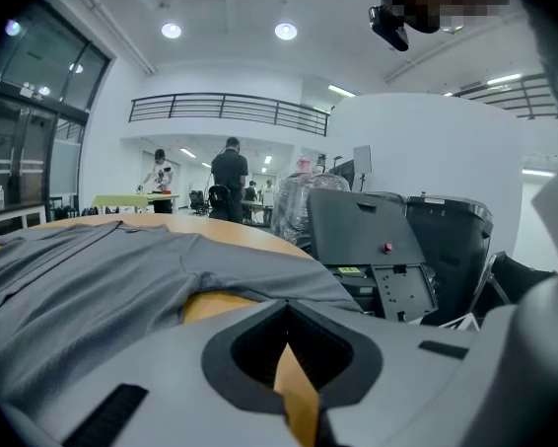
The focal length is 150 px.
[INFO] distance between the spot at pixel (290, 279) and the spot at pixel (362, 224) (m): 0.405
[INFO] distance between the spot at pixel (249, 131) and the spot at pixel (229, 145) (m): 2.392
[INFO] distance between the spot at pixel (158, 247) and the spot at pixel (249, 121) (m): 4.256
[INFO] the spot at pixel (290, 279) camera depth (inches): 9.0
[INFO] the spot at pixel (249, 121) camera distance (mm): 3479
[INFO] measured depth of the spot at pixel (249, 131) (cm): 352.7
